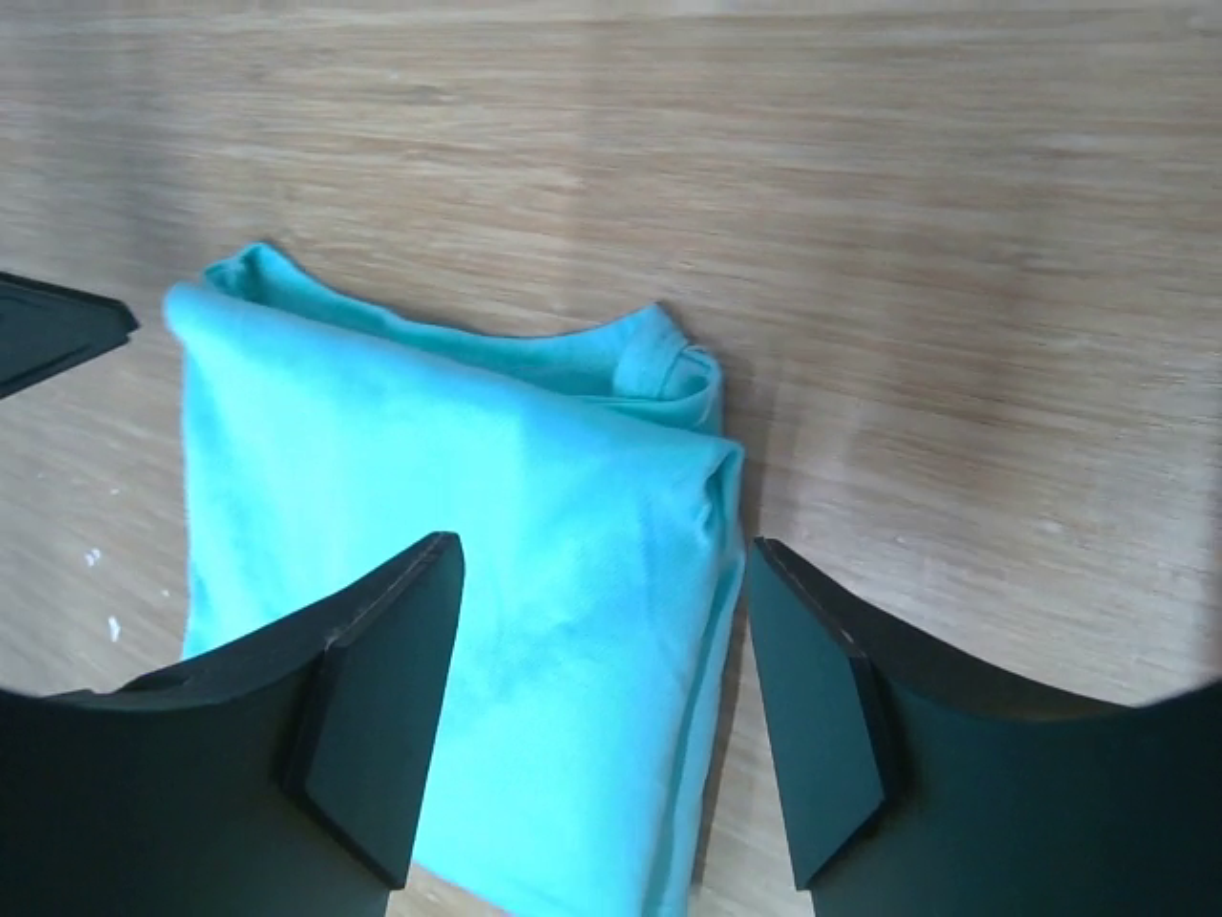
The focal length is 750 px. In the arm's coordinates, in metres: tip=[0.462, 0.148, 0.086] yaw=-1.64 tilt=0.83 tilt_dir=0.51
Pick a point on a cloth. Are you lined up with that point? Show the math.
Cloth: at (350, 430)
Where the gripper would land if it went straight down: (689, 500)
Gap right in the picture ~ -0.116 m
Gap up in the picture ~ 0.007 m
Picture right, in the arm's axes = (cos(yaw), sin(yaw)) = (cos(-1.64), sin(-1.64)) = (-0.069, -0.998)
Picture up, in the arm's axes = (-sin(yaw), cos(yaw)) = (0.998, -0.069)
Move = gap right * picture right + gap up * picture up = -0.116 * (-0.069, -0.998) + 0.007 * (0.998, -0.069) = (0.015, 0.115) m
New position = tip + move = (0.462, 0.148) + (0.015, 0.115) = (0.477, 0.263) m
Distance to move = sqrt(0.015**2 + 0.115**2) = 0.116 m
Lined up (within 0.02 m)? 0.116 >= 0.02, so no
